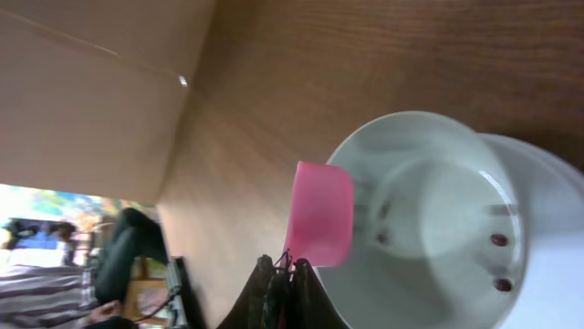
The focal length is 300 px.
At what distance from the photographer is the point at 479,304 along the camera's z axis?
0.14 meters

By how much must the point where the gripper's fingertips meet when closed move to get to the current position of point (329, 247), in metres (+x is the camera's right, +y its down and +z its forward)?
(0.015, -0.005, 0.012)

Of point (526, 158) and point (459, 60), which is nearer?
point (526, 158)

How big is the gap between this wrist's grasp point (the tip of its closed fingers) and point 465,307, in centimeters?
11.2

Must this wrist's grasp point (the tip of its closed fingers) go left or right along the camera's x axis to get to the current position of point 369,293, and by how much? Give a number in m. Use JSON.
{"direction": "right", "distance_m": 0.049}

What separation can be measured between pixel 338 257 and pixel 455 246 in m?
0.09

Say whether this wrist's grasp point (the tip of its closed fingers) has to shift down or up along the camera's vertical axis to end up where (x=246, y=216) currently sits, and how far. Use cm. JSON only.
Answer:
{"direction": "down", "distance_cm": 4.4}

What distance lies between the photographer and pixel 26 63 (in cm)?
67.8

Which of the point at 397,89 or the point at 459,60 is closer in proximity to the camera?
the point at 459,60

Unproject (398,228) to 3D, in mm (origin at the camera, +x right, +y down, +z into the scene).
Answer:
(71, 42, 192)

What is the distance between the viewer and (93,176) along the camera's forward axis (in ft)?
2.73

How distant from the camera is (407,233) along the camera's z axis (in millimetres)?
187

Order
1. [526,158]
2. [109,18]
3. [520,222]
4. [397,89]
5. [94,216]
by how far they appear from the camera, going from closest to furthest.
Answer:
[520,222]
[526,158]
[397,89]
[109,18]
[94,216]

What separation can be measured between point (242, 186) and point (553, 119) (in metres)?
0.39

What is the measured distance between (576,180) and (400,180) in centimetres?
8.5

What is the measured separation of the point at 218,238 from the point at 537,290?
45.4 cm

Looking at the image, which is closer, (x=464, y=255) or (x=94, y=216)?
(x=464, y=255)

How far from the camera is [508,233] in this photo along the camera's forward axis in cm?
14.3

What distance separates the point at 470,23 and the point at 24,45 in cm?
87.5

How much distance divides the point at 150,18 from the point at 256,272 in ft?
2.80

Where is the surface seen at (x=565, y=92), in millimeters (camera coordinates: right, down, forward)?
(162, -42, 172)

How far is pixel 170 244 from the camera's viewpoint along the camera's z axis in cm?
73.9

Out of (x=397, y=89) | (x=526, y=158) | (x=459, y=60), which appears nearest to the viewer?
(x=526, y=158)

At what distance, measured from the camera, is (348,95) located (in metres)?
0.32

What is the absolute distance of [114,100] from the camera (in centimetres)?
78.5

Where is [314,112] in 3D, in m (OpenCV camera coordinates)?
(0.030, -0.062, 0.362)

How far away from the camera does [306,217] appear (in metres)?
0.11
